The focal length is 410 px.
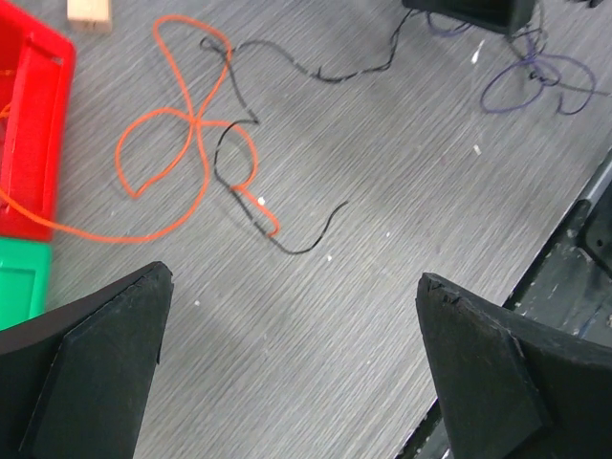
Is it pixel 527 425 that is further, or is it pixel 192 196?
pixel 192 196

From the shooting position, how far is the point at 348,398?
0.28 m

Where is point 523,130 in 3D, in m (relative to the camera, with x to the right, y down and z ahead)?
(0.189, -0.086, 0.359)

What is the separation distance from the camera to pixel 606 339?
0.34 meters

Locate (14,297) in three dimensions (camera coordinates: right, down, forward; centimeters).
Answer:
(-14.8, 3.5, 20.7)

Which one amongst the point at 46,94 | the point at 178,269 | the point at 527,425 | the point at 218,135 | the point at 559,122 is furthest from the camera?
the point at 559,122

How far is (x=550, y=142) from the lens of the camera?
36.5 centimetres

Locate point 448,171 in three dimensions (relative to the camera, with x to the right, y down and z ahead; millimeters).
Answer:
(115, -46, 332)

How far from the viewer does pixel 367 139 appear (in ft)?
1.04

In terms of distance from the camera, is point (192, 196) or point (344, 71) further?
point (344, 71)

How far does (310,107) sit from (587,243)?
257mm

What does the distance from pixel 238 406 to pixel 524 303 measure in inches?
9.25

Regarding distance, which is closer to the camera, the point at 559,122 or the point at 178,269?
the point at 178,269

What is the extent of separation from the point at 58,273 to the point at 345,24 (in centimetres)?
27.6

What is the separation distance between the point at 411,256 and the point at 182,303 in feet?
0.55

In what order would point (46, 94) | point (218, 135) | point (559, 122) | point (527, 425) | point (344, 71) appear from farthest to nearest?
1. point (559, 122)
2. point (344, 71)
3. point (218, 135)
4. point (46, 94)
5. point (527, 425)

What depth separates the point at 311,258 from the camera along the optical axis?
11.47 inches

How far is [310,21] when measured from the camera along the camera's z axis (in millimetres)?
321

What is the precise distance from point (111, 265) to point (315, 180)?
0.15 meters

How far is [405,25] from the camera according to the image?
0.34 metres

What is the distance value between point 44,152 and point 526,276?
35.4cm

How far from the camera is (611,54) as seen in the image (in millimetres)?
403

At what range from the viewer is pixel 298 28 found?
0.32 metres
